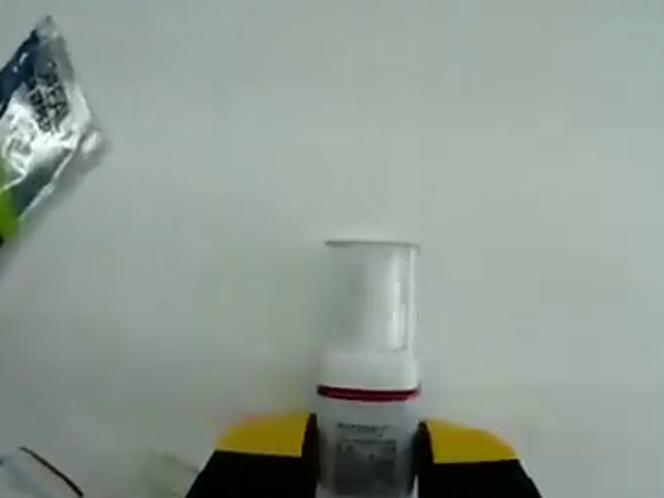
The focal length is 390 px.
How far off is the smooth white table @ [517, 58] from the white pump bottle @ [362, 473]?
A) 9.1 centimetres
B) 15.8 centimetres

B

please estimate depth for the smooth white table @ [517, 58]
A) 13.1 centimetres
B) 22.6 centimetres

A

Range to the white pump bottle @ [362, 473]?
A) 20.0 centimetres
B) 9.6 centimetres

B

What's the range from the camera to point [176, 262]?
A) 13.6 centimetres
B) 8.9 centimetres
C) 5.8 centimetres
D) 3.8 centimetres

A

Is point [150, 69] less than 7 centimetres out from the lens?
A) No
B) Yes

A

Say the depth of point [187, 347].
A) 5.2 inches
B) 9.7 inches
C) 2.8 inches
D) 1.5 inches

A

